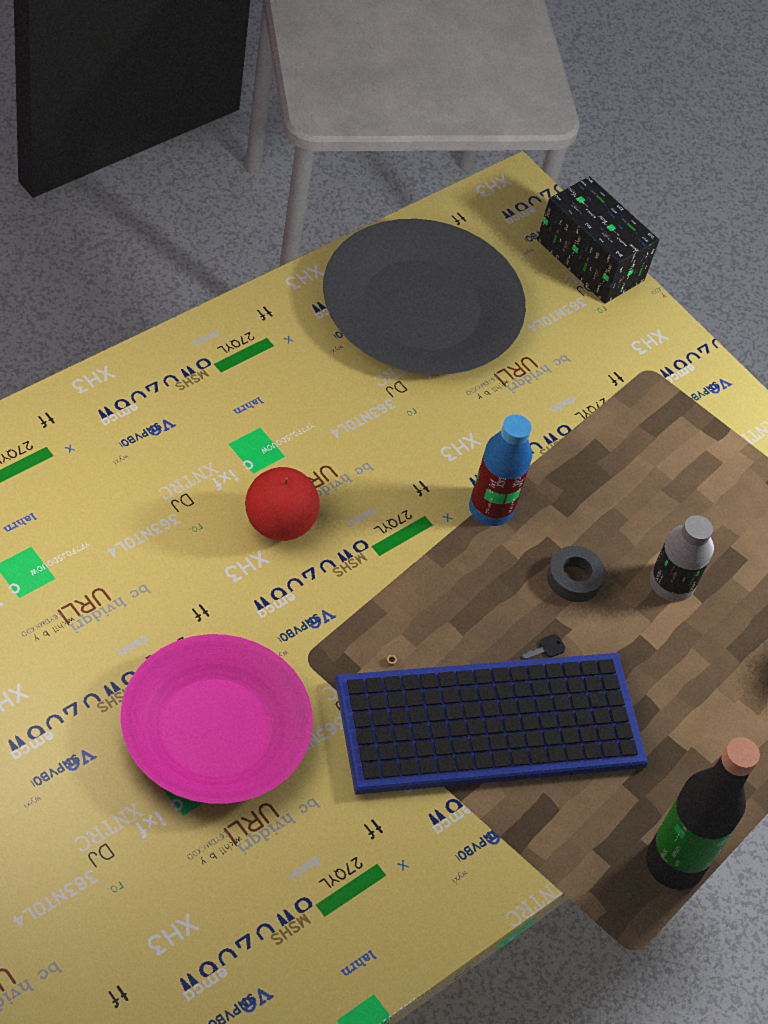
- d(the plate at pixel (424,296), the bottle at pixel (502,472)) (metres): 0.34
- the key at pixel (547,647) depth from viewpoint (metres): 2.00
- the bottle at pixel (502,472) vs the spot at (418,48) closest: bottle at pixel (502,472)
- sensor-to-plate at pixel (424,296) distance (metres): 2.26
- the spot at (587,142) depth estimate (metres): 3.46
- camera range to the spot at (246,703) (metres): 1.91
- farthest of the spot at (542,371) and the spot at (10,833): spot at (542,371)
